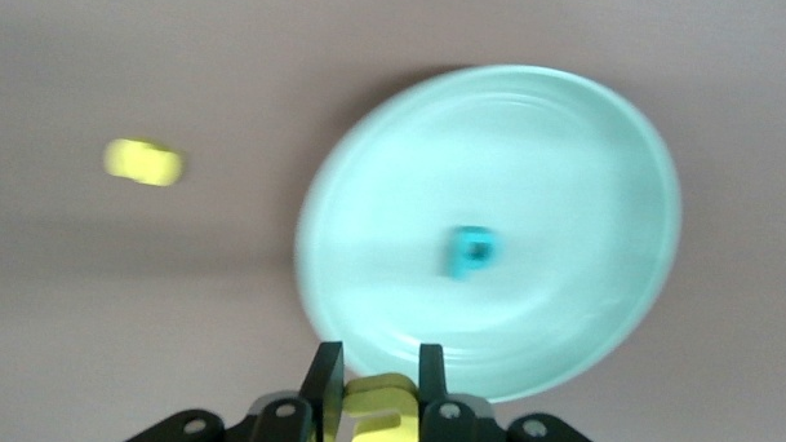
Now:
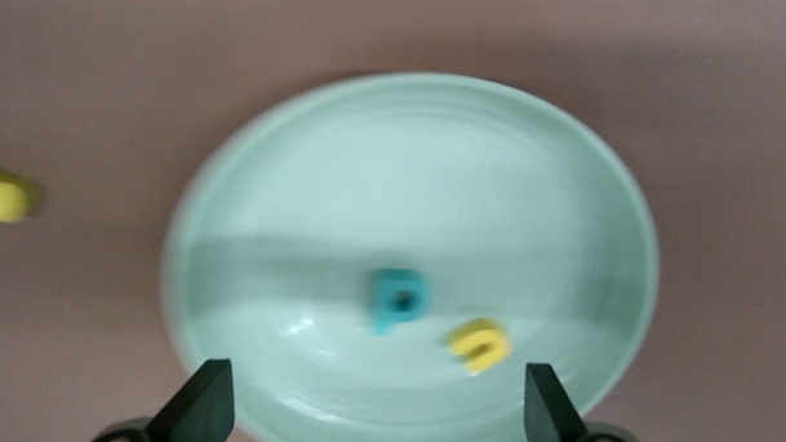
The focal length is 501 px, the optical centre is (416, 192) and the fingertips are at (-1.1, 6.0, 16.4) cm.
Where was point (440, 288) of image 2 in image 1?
[506, 244]
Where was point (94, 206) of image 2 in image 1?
[233, 173]
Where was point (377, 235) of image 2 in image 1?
[461, 197]
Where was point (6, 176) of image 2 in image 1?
[165, 146]
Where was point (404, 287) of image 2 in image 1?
[479, 240]
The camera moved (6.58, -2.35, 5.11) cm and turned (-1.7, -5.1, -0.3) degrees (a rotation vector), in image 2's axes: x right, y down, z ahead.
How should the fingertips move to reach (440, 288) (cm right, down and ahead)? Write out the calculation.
In image 1: (506, 244)
Lens distortion: small
Corrected for the turn = (506, 244) rotated by (1.7, 5.1, 0.3) degrees = (552, 231)
Shift in x = 552 − 440 = 112 px
Pixels from centre = 552 − 416 = 136 px
Depth = (focal length × move right − pixels from centre × move ahead) / shift = (501 × 6.58 − 136 × 5.11) / 112 = (3296.58 − 694.96) / 112 = 2601.62 / 112 = 23.2 cm
Right of the camera = (x − centre x) × depth / focal length = (440 − 416) × 23.2 / 501 = 1.1 cm
Down from the camera = (y − centre y) × depth / focal length = (288 − 192) × 23.2 / 501 = 4.4 cm
From the fingertips = (right, down, depth) − fingertips = (1.1, 4.4, 23.2) − (-1.1, 6.0, 16.4) = (2.2, -1.6, 6.8) cm
Would closing now pinch that exact spot? no
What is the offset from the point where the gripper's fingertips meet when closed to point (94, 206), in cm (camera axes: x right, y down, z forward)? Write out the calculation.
In image 1: (233, 173)
Lens distortion: small
Corrected for the turn = (233, 173) rotated by (1.7, 5.1, 0.3) degrees = (282, 158)
Shift in x = 282 − 94 = 188 px
Pixels from centre = 282 − 416 = -134 px
Depth = (focal length × move right − pixels from centre × move ahead) / shift = (501 × 6.58 − (-134) × 5.11) / 188 = (3296.58 − (-684.74)) / 188 = 3981.32 / 188 = 21.2 cm
Right of the camera ≈ -13.8 cm
Down from the camera ≈ 0.6 cm
From the fingertips = (right, down, depth) − fingertips = (-13.8, 0.6, 21.2) − (-1.1, 6.0, 16.4) = (-12.7, -5.4, 4.8) cm
Would closing now pinch that exact spot? no
